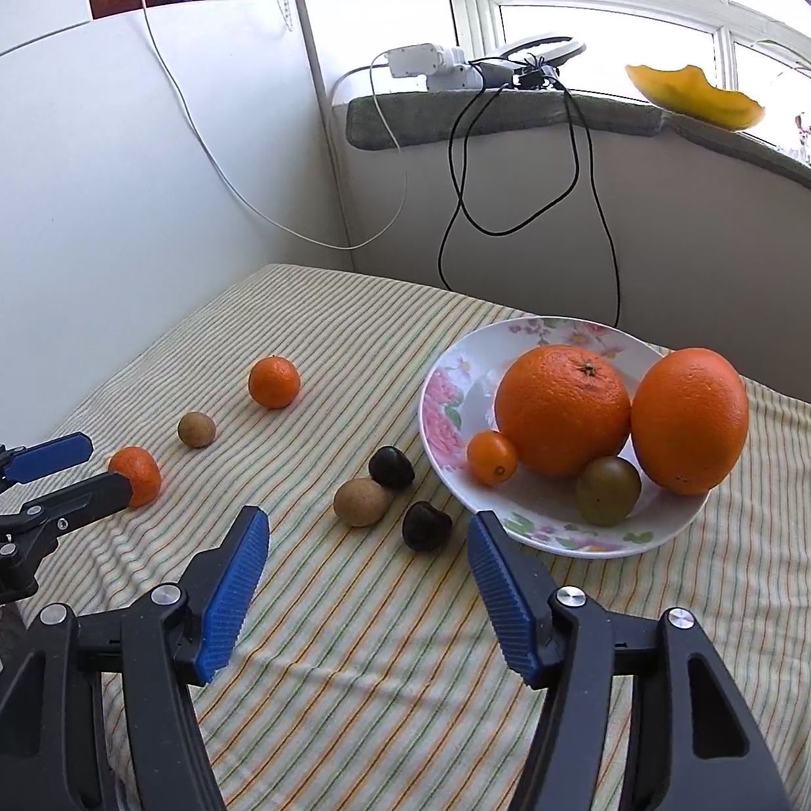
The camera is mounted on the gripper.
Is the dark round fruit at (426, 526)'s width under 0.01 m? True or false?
False

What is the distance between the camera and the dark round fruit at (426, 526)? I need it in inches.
7.1 in or so.

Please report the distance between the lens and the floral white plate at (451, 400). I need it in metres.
I'd say 0.225 m.

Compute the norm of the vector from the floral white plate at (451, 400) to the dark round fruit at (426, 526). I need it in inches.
My estimate is 3.0 in.

